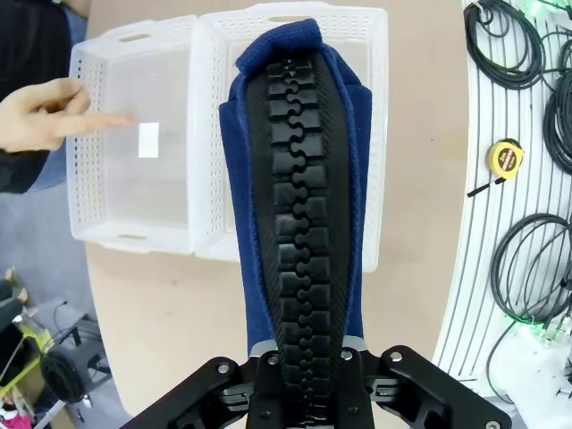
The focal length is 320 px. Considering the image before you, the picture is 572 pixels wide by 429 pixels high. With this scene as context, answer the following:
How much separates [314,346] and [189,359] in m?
0.502

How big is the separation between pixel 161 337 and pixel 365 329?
1.116ft

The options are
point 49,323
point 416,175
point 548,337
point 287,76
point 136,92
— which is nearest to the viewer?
point 287,76

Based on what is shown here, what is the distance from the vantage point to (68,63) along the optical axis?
0.444 meters

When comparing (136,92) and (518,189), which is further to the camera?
(518,189)

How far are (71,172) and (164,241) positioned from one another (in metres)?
0.177

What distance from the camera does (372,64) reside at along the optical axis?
1.125 feet

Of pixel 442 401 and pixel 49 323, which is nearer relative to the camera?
pixel 442 401

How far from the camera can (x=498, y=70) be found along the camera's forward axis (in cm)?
44.5

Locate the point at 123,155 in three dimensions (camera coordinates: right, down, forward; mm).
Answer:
(-245, -97, 444)

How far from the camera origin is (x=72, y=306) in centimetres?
170.1

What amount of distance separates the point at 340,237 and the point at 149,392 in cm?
65.0

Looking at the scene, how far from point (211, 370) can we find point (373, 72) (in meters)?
0.350

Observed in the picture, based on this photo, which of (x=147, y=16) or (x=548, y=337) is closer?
(x=147, y=16)

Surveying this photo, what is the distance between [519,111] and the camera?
18.20 inches

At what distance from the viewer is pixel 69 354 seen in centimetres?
129.1

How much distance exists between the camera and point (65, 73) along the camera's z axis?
0.446 m

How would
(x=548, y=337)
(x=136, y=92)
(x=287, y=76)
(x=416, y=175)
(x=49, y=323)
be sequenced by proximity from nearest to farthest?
(x=287, y=76) < (x=416, y=175) < (x=136, y=92) < (x=548, y=337) < (x=49, y=323)

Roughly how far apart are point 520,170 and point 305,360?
23.61 inches

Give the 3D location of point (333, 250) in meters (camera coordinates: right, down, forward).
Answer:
(0.012, 0.008, 0.077)

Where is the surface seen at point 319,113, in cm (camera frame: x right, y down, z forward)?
(0.8, -2.4, 7.2)

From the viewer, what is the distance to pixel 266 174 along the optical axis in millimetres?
75

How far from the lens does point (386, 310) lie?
1.407 ft
